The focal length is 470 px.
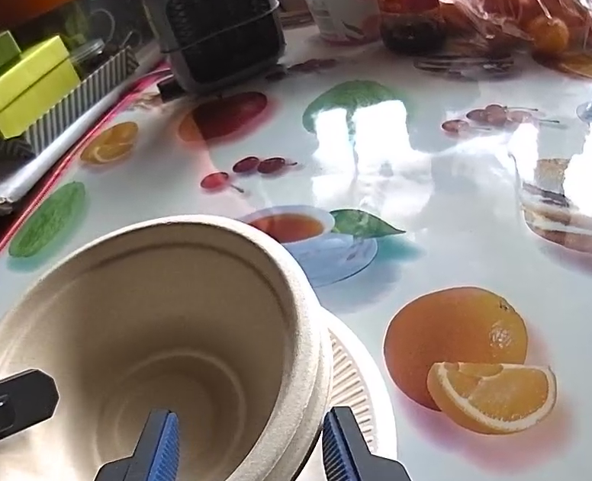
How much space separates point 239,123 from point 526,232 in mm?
249

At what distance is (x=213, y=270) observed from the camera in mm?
177

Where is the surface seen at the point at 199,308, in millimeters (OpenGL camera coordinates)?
(-38, -27, -181)

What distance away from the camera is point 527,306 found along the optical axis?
19.6 centimetres

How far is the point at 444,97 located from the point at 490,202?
0.425 ft

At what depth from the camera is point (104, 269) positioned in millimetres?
181

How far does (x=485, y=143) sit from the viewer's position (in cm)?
28.9

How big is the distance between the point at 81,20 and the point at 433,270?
644mm

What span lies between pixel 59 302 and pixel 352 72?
332mm

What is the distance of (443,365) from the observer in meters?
0.19

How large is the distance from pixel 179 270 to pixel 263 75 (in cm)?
32.7

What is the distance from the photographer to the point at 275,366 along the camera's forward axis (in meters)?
0.16

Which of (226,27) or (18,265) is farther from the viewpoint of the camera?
(226,27)

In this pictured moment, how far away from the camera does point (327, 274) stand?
24.0 centimetres

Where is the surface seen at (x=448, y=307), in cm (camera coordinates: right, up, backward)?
(7.1, -2.9, -20.8)

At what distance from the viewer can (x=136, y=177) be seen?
0.37 metres

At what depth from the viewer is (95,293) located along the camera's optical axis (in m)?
0.18

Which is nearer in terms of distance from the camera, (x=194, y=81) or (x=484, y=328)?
(x=484, y=328)

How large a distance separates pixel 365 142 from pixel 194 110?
0.19m

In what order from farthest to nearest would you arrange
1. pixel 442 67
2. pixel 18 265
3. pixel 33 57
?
pixel 33 57 > pixel 442 67 > pixel 18 265

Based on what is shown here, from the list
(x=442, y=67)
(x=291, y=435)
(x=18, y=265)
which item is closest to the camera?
(x=291, y=435)

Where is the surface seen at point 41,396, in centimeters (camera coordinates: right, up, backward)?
(-8.6, -5.2, -13.6)
